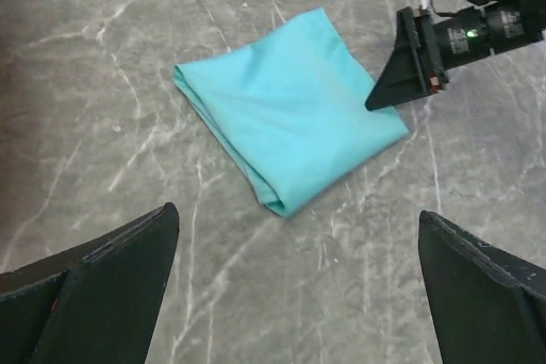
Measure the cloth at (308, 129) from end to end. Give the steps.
Actual span: about 19.6 cm
Edges: (248, 44), (342, 176)
Apparent span = sqrt((342 - 248)^2 + (176 - 44)^2) = 162 px
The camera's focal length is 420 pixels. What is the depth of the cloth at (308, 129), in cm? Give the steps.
Depth = focal length * actual span / apparent span = 420 * 19.6 / 162 = 50.8 cm
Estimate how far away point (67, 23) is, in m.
0.437
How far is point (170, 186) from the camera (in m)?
0.402
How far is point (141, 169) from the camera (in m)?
0.398
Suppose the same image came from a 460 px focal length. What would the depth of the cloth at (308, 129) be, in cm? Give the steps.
Depth = focal length * actual span / apparent span = 460 * 19.6 / 162 = 55.7 cm
